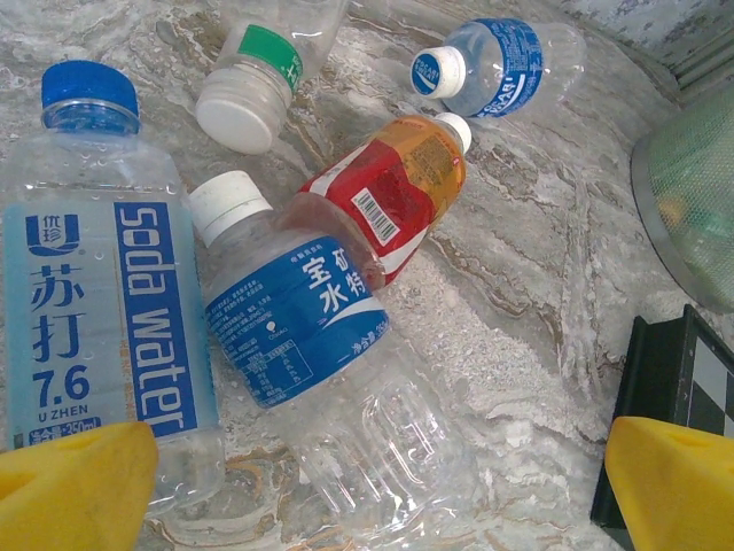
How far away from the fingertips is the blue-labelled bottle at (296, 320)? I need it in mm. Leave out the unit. 74
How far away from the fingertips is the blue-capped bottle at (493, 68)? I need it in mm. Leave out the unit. 270
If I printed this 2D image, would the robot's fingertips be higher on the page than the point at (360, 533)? yes
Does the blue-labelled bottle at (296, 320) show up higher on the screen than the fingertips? yes
